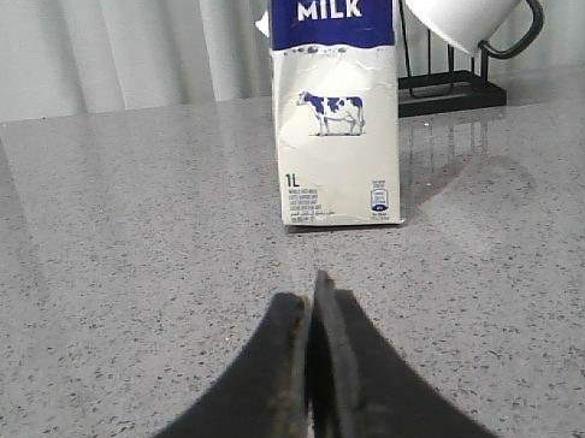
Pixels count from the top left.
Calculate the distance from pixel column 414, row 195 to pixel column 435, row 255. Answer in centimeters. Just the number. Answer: 8.9
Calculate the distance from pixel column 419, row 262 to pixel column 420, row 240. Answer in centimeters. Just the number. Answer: 2.8
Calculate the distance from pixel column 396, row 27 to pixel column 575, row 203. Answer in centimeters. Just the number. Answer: 15.8
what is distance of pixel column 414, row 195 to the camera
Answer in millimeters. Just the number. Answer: 409
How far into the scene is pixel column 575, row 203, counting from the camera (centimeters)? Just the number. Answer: 36.6
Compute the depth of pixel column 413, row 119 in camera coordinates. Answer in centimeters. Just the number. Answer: 58.1
